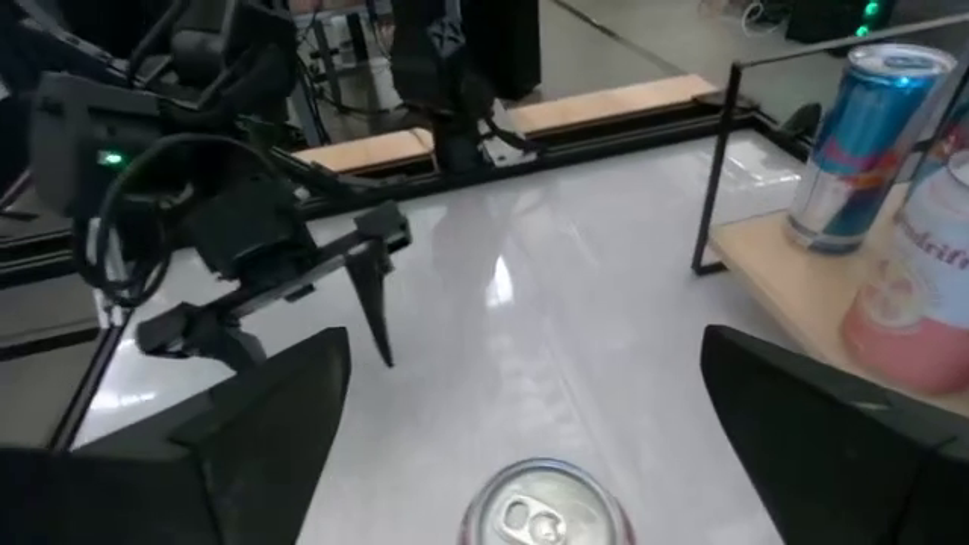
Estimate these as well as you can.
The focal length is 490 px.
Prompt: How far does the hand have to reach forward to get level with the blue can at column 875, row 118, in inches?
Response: Approximately 8 inches.

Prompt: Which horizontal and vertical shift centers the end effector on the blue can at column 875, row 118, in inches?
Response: 9 inches to the right, 2 inches up.

